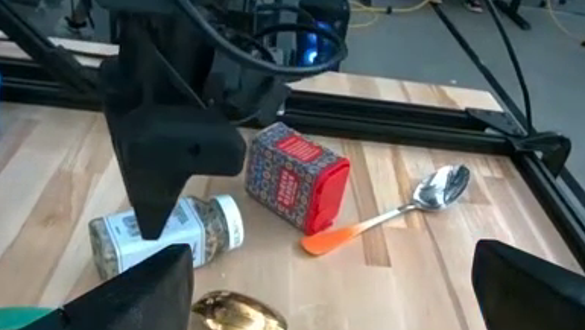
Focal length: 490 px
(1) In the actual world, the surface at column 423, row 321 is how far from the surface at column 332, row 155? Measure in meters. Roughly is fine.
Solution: Roughly 0.15 m.
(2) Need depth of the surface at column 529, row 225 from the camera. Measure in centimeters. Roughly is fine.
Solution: Its depth is about 49 cm.
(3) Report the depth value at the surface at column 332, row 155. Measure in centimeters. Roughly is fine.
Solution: 42 cm from the camera.
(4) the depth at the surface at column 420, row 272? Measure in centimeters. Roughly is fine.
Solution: That's 42 cm.
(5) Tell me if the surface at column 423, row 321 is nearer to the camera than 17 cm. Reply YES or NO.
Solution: NO.
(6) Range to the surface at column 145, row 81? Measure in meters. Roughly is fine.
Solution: Looks like 0.29 m.
